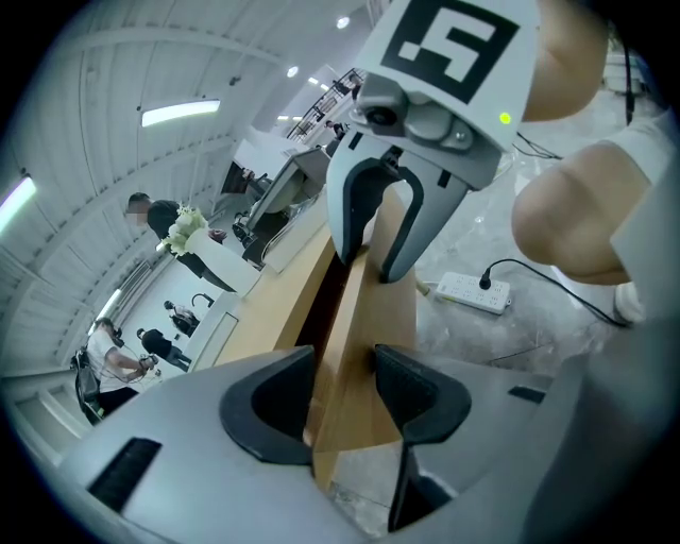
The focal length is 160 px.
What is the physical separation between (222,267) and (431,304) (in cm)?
67.6

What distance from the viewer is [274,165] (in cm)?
284.0

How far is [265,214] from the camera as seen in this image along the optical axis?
124.1cm

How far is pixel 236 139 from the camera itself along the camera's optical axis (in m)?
2.444

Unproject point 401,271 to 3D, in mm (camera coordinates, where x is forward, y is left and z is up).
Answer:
(121, -45, -2)

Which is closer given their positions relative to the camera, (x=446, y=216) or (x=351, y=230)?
(x=446, y=216)

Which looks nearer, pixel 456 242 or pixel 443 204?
pixel 443 204

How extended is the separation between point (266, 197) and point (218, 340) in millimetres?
1025

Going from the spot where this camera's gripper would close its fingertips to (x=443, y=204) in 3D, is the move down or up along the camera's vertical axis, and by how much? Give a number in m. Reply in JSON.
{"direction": "up", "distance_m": 0.094}

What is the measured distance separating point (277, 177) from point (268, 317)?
100.5cm

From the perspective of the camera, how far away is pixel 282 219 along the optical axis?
54.59 inches

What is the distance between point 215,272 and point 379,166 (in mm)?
492

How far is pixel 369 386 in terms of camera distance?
9.3 centimetres

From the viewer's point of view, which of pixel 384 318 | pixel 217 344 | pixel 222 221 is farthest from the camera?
pixel 222 221

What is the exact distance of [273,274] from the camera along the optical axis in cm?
27.2

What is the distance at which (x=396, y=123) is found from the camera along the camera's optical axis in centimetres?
7.4

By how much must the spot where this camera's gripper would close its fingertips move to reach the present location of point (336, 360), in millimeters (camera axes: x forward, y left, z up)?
(-25, 12, 1)

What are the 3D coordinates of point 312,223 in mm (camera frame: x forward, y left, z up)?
(257, 51, 76)

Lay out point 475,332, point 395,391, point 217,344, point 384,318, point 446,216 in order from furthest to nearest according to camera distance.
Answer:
point 475,332, point 217,344, point 384,318, point 446,216, point 395,391

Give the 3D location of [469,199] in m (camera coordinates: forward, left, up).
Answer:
(0.707, -0.687, 0.386)

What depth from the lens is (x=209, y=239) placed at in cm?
37.7

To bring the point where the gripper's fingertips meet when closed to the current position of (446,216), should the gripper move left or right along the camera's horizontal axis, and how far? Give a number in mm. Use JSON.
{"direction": "right", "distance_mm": 58}

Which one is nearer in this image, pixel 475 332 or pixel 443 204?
pixel 443 204

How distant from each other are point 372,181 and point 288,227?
0.167m

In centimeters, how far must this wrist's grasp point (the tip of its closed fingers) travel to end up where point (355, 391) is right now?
3.4

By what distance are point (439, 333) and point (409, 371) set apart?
484 millimetres

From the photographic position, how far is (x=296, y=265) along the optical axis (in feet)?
0.684
